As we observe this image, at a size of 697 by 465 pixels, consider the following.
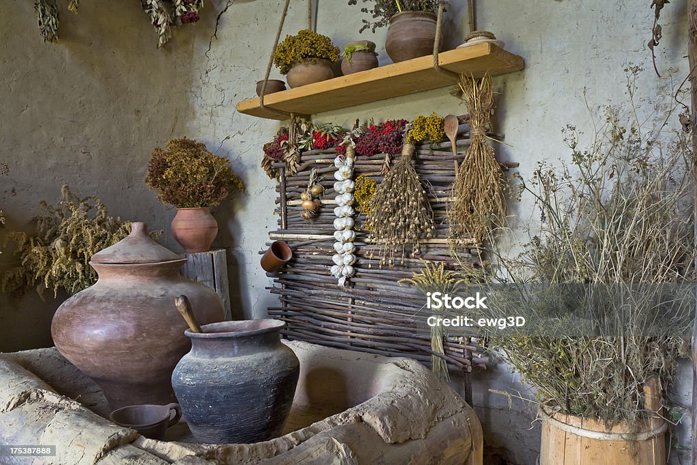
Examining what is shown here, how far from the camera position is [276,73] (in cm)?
337

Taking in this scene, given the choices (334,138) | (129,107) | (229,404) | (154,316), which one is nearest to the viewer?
(229,404)

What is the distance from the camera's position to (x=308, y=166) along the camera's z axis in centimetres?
295

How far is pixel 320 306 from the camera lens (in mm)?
2936

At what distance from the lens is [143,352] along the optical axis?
2.00 m

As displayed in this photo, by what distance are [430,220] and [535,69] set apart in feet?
2.78

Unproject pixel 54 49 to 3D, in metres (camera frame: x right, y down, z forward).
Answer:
(-1.75, -1.09, 3.00)

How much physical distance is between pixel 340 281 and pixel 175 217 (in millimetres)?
1262

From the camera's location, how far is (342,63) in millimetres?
2721

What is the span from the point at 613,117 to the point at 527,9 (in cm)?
67

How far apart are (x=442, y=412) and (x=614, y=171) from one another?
1.22 m

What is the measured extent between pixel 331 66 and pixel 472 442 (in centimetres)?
201

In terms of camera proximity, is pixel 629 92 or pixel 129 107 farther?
pixel 129 107

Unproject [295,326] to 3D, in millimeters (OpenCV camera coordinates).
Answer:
(-320, 570, 3062)

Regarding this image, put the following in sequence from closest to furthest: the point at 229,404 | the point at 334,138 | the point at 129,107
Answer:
1. the point at 229,404
2. the point at 334,138
3. the point at 129,107

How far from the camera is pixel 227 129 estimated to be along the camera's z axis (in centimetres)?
355

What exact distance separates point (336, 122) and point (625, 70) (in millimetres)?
1555

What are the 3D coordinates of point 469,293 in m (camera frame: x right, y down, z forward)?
(0.56, 0.28, 2.34)

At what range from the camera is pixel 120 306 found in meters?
2.01

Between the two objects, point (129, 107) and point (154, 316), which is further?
point (129, 107)

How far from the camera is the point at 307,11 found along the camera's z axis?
3.16 metres

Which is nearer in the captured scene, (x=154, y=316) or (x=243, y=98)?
(x=154, y=316)

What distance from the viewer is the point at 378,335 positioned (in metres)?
2.70
